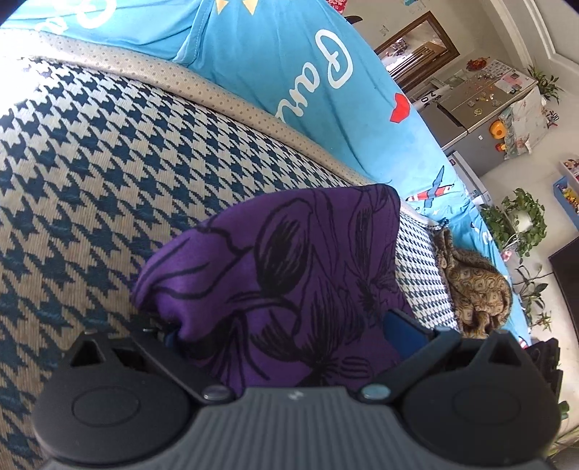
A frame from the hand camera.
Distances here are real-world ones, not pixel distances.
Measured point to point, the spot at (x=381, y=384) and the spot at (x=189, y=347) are 3 inches apart.
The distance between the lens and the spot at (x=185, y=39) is 9 inches.
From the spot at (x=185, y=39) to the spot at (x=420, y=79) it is 163 inches.
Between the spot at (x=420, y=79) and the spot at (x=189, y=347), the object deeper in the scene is the spot at (x=420, y=79).
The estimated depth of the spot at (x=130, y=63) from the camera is 7 inches.
